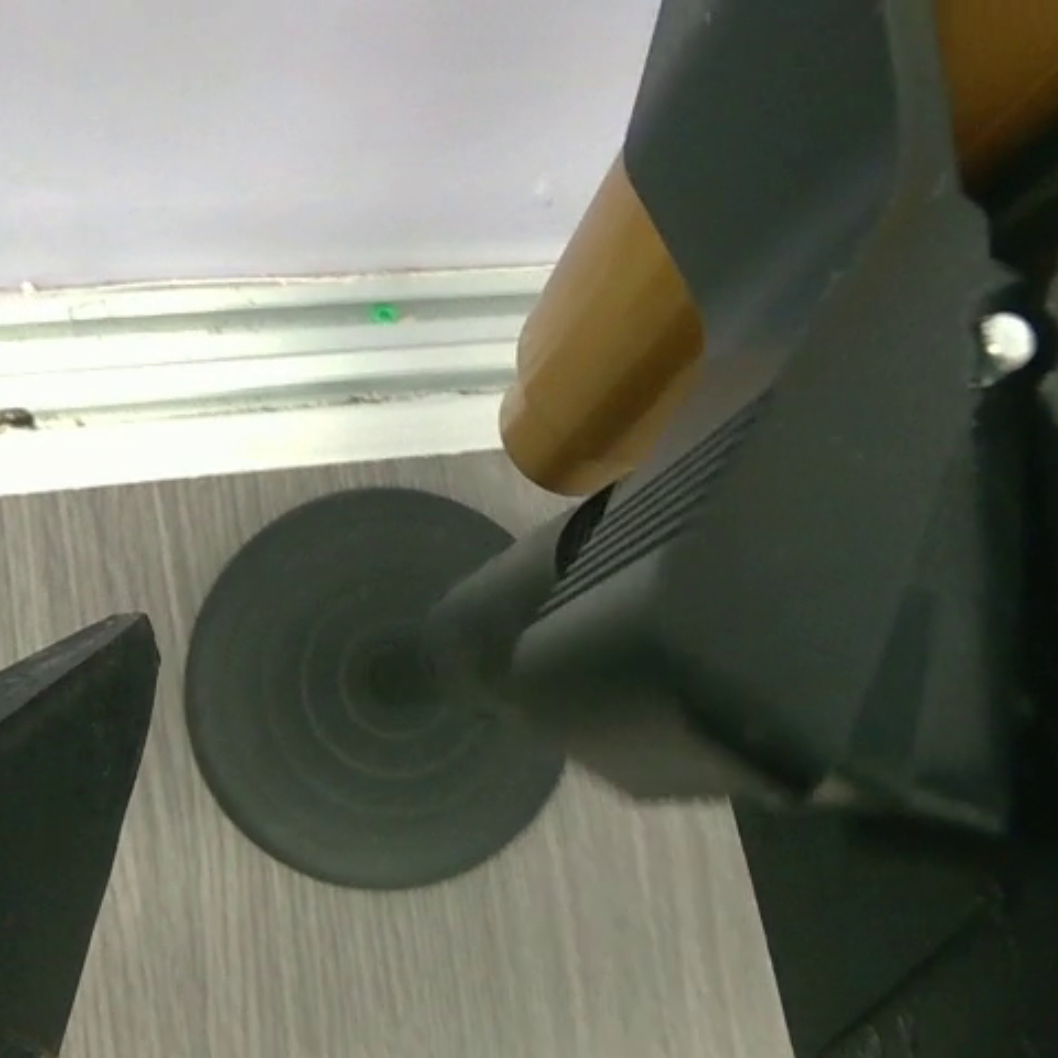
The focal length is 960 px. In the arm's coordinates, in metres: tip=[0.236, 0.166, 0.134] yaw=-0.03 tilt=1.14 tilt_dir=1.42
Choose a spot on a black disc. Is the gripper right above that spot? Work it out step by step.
Black disc: pixel (369, 776)
Spot straight below the gripper: (422, 647)
Gap right in the image: about 0.012 m, after correcting for the viewing angle (in raw pixels, the point is left of the landing spot)
Gap up in the image: about -0.019 m
Image right, in the arm's axes = (cos(yaw), sin(yaw)) = (cos(-0.03), sin(-0.03)) = (1.000, -0.030)
Image up, in the arm's axes = (-sin(yaw), cos(yaw)) = (0.030, 1.000)
Move = gap right * image right + gap up * image up = 0.012 * (1.000, -0.030) + (-0.019) * (0.030, 1.000) = (0.011, -0.019) m
New position = tip + move = (0.236, 0.166) + (0.011, -0.019) = (0.247, 0.147) m
Length of the move = sqrt(0.011^2 + (-0.019)^2) = 0.022 m
Lined up (within 0.02 m)? 0.022 >= 0.02, so no
